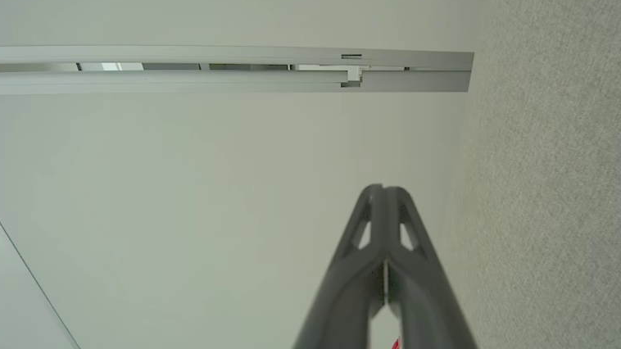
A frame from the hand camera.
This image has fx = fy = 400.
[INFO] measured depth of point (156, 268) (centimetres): 86.7
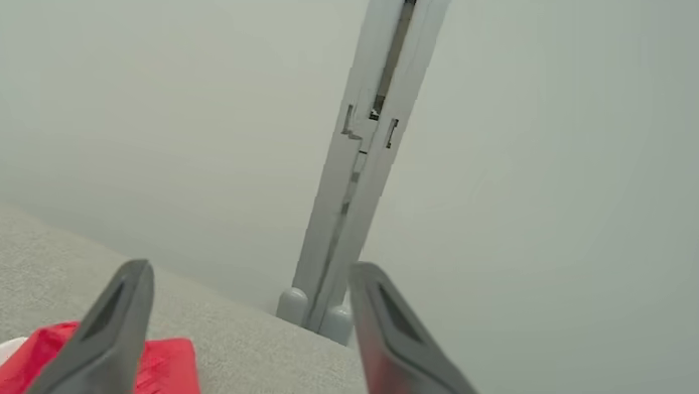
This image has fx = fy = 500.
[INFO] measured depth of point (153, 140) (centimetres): 66.8
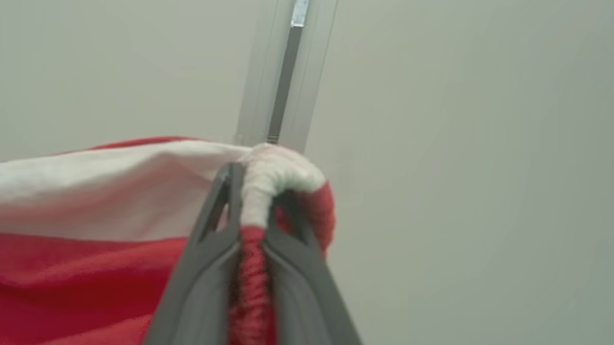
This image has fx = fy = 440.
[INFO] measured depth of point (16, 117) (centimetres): 56.2
